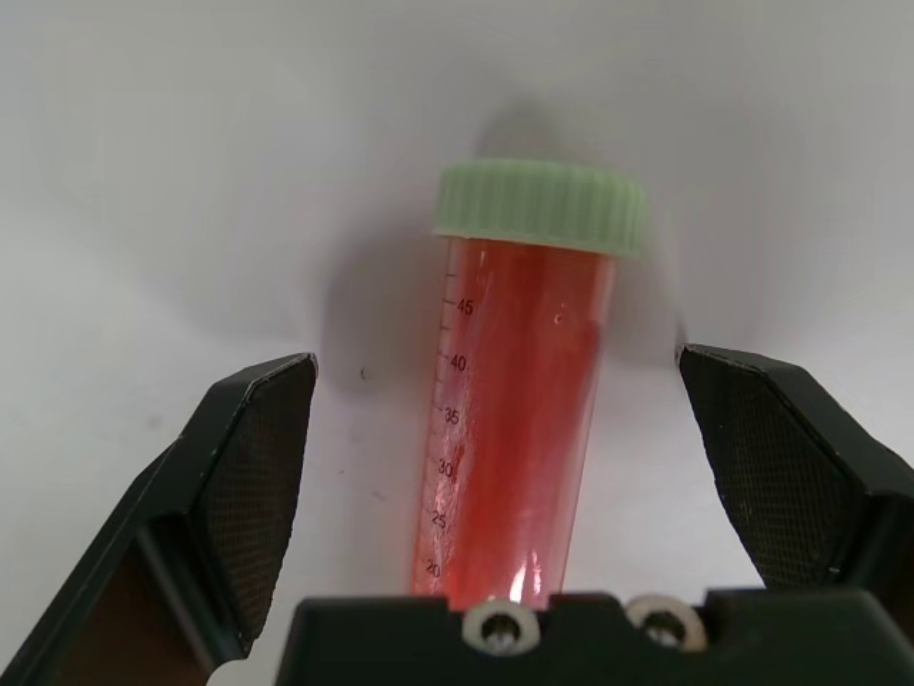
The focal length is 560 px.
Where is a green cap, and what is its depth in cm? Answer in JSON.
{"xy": [544, 203], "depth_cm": 9.0}
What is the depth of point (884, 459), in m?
0.063
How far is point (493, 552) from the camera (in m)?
0.098
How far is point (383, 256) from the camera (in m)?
0.116
